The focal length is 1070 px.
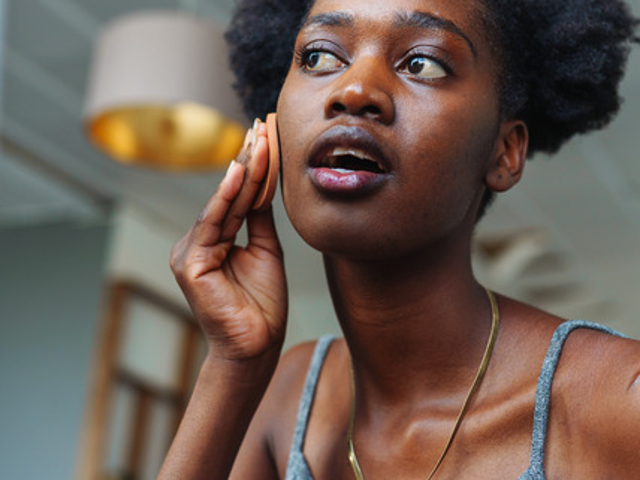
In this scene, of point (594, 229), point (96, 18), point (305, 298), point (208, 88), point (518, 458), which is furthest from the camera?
point (305, 298)

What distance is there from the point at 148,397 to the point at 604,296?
9.93ft

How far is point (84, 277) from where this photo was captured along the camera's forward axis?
6.43m

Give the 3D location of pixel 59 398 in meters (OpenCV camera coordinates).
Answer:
(-1.51, 0.92, 6.20)

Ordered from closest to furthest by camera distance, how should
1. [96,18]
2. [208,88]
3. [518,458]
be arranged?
[518,458], [208,88], [96,18]

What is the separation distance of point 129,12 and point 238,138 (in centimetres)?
96

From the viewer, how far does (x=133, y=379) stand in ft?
20.5

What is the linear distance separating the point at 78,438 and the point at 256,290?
539 cm

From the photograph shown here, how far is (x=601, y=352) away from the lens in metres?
0.83

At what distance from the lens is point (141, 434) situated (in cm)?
625

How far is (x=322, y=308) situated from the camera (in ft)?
24.2

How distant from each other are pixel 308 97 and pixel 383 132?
9 cm

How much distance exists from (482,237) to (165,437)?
226cm

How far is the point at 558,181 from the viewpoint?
5.35 metres

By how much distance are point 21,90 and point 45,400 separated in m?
2.09

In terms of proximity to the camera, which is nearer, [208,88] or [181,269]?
[181,269]

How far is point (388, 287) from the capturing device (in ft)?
2.95

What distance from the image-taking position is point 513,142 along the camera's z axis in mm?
950

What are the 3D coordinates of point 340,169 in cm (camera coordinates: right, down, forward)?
(2, -5, 82)

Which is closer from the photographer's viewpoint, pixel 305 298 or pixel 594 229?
pixel 594 229

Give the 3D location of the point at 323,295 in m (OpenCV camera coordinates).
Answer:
(0.02, 0.37, 7.09)

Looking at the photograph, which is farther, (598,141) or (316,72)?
(598,141)

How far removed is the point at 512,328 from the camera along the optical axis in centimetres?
92
